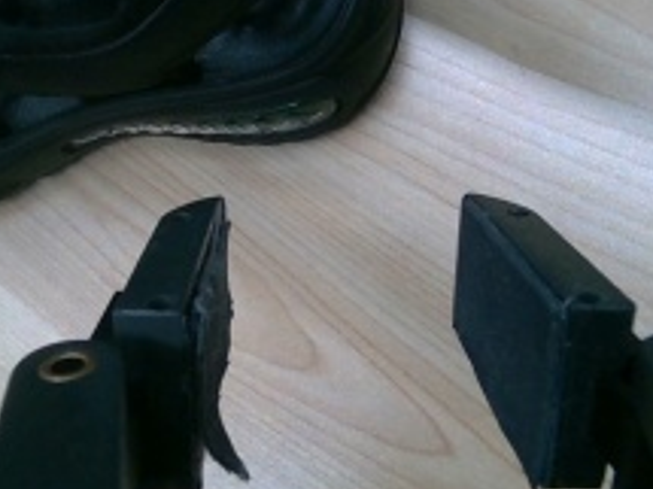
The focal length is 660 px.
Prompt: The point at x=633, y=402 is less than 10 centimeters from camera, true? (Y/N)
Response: Y

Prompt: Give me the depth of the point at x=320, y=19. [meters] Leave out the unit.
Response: 0.164

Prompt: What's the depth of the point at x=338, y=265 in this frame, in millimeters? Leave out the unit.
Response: 183

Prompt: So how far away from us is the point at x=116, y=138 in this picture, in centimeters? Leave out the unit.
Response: 20.2

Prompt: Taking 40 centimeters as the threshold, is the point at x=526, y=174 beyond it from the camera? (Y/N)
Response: N

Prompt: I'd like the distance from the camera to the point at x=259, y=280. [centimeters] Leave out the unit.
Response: 18.6

